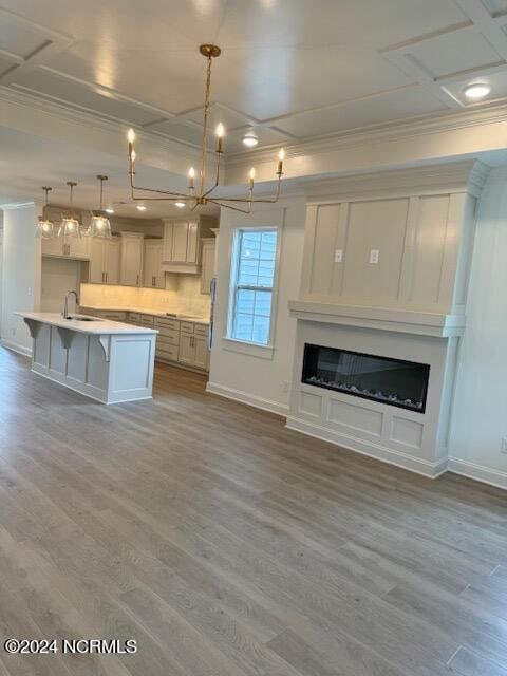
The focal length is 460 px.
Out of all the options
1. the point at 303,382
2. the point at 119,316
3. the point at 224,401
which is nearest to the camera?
the point at 303,382

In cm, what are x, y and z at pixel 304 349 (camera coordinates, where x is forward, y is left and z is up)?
(492, -55, -12)

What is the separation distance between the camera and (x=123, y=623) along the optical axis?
6.61ft

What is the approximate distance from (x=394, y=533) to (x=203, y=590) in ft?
4.49

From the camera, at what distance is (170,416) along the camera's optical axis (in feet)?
16.7

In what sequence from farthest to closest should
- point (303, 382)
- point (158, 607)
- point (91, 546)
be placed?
point (303, 382) > point (91, 546) > point (158, 607)

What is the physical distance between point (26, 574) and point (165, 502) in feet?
3.31

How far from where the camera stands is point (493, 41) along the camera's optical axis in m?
2.52

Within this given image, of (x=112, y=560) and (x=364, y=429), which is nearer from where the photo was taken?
(x=112, y=560)

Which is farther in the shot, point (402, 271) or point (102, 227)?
point (102, 227)

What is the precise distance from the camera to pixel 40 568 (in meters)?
2.33

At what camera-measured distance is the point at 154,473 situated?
358cm

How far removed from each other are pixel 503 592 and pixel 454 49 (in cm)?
304

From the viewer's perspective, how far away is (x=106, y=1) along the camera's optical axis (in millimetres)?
2404

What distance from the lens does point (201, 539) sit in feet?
8.95

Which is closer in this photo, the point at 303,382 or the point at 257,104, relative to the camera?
the point at 257,104

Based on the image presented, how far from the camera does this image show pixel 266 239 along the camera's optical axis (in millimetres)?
5668

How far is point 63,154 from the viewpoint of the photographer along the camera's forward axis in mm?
4410

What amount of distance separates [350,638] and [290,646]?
28cm

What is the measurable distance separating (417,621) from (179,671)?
1141mm

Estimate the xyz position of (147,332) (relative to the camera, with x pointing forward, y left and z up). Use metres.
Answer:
(5.57, 1.29, 0.07)

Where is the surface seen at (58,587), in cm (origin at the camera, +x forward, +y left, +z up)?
(220, 93, -120)

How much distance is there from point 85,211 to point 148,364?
13.9 feet
